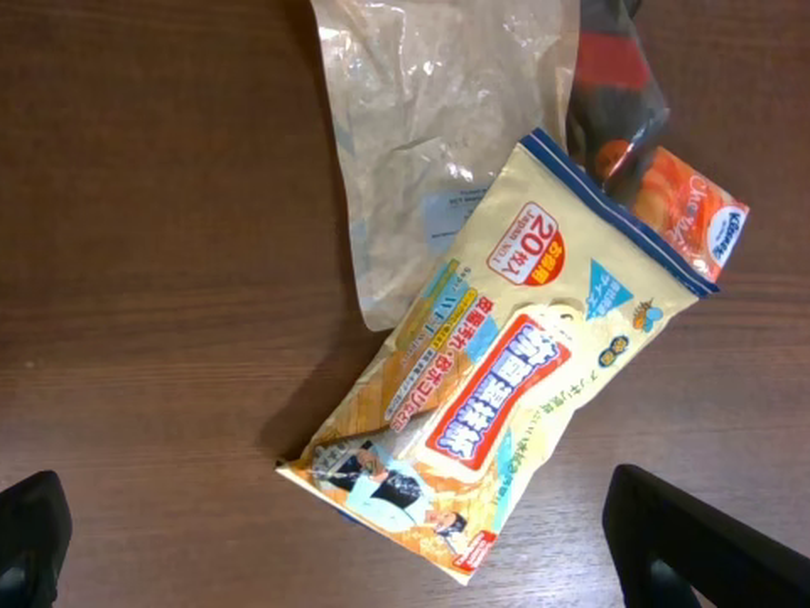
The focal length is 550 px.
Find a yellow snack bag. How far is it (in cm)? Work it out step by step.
Position in the image: (562, 284)
Endpoints: (359, 519), (623, 210)
Size in the image = sqrt((623 - 359)**2 + (519 - 210)**2) = 406 px
True size ~ 21.2 cm
Depth = focal length * true size / size in the image = 550 * 21.2 / 406 = 28.7 cm
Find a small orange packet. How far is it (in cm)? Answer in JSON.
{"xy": [682, 205], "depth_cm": 31.1}
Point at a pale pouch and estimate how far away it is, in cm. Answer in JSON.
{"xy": [446, 68], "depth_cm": 28.6}
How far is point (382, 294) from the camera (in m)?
0.300
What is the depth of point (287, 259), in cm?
30.6
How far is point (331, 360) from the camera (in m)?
0.314
